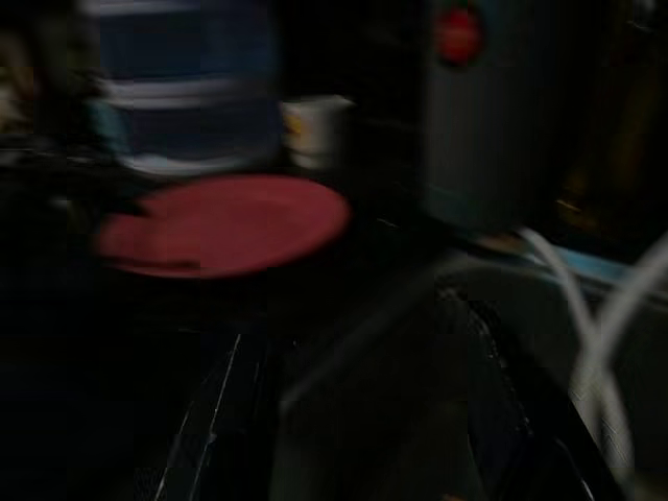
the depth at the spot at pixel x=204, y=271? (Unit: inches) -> 12.3
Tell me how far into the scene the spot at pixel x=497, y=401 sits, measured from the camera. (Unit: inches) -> 3.0
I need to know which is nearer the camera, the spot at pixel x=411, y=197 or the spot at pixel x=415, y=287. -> spot at pixel x=415, y=287
